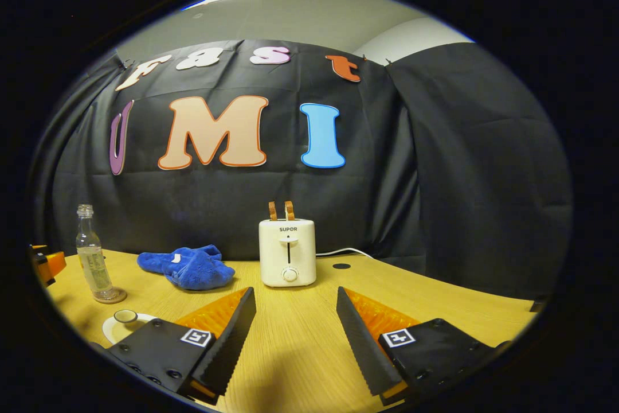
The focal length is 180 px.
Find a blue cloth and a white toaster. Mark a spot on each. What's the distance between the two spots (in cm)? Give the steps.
Blue cloth: pixel (199, 271), depth ≈ 34.3 cm
White toaster: pixel (286, 236), depth ≈ 38.8 cm
Offset across the image ≈ 21.3 cm
Depth offset = 38.8 - 34.3 = 4.5 cm
Total distance = √(offset across the image² + depth offset²) = √(21.3² + 4.5²) = 21.8 cm
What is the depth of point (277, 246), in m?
0.390
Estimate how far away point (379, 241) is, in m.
0.679
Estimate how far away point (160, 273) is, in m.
0.402
